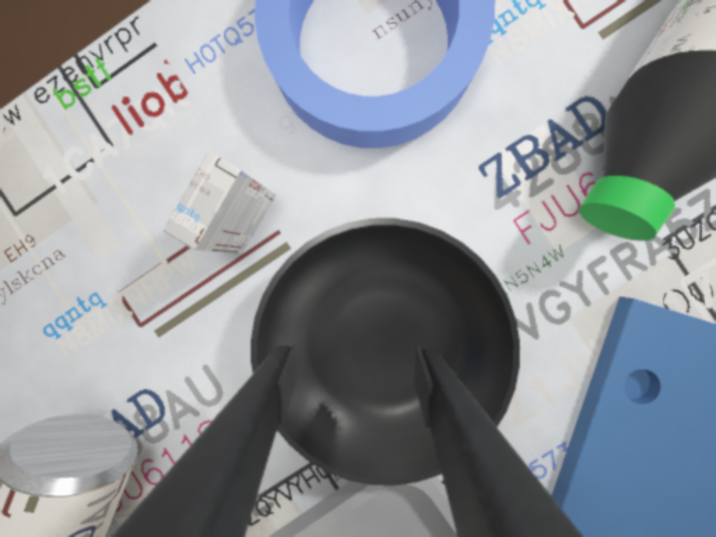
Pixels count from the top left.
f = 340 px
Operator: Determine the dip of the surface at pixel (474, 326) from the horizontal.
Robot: 40°
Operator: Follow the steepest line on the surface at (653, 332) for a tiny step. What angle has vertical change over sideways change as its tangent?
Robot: 0°
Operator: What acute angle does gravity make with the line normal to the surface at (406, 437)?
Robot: 42°
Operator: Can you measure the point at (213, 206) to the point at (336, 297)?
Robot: 7.4 cm
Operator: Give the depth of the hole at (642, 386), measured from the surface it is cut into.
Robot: 0.7 cm
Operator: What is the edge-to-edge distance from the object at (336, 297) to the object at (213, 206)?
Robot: 2.6 cm
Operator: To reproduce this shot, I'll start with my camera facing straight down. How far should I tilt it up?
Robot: 3°
